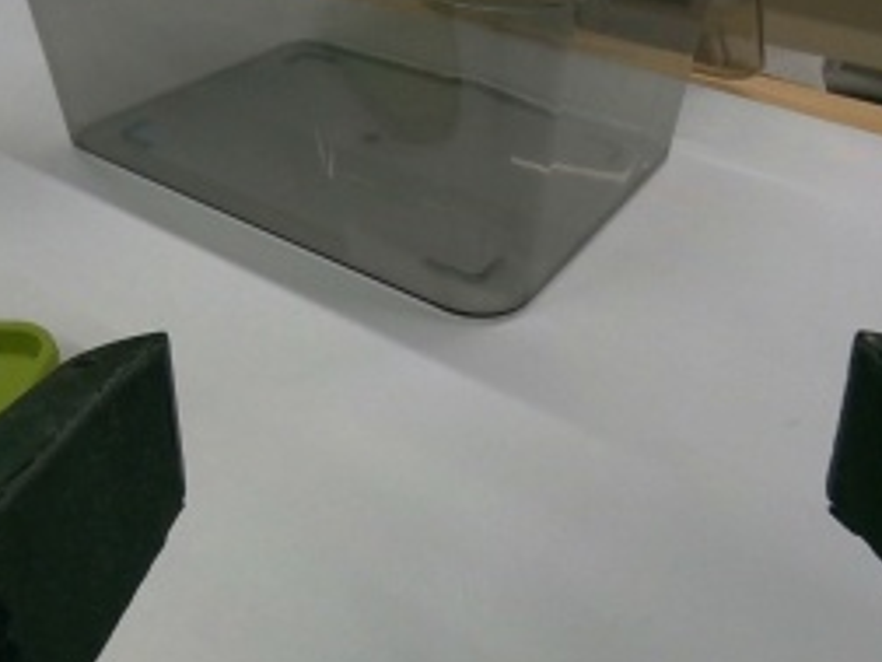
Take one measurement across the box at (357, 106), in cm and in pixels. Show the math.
Actual span ≈ 24.7 cm
Edges: (64, 106), (677, 106)
Apparent span = 677 − 64 = 613 px
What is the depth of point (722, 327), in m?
0.247
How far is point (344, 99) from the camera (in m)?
0.224
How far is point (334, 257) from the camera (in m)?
0.265
